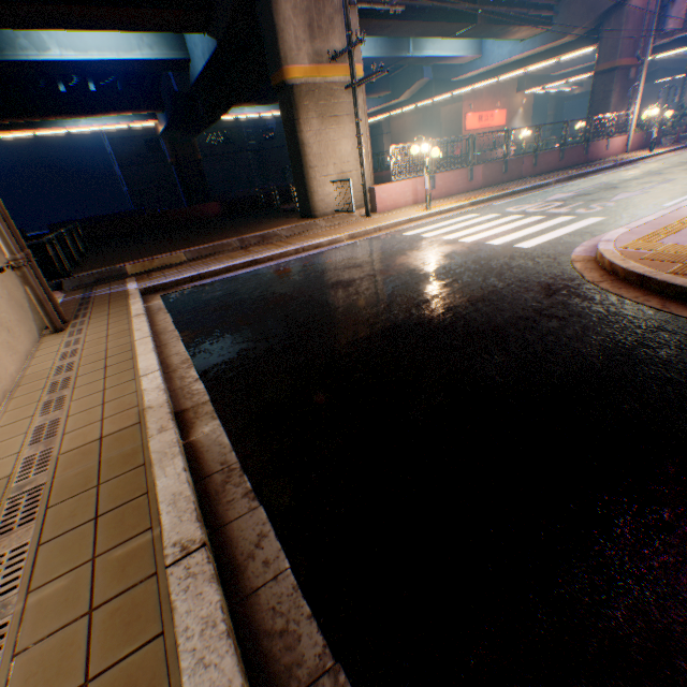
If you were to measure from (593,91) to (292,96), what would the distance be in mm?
22010

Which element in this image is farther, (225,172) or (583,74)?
(225,172)

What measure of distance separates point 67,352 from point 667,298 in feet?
27.6

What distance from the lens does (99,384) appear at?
13.6ft

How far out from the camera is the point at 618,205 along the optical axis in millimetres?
9719

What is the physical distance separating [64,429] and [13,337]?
9.09ft

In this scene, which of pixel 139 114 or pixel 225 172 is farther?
pixel 225 172

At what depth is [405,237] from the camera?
396 inches

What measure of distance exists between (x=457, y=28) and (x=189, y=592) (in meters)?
27.1

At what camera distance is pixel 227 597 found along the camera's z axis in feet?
6.43

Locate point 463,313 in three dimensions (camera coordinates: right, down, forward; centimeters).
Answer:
(171, -42, 490)

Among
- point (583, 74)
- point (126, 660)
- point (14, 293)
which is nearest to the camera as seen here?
point (126, 660)

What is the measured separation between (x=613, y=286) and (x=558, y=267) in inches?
45.3

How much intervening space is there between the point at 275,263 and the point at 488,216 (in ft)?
23.1

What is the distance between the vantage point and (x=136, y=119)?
1178 inches

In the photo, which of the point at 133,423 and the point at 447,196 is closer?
the point at 133,423

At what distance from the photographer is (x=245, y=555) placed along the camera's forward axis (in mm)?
2182

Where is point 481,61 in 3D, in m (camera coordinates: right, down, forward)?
(10.76, -21.98, 26.80)

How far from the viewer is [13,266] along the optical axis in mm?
5566

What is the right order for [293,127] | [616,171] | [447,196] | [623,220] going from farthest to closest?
[616,171]
[447,196]
[293,127]
[623,220]

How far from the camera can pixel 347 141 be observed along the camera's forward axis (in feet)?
44.2

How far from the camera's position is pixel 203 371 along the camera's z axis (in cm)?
449

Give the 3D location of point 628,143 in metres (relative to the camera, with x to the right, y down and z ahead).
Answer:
(17.29, -12.15, 20.84)
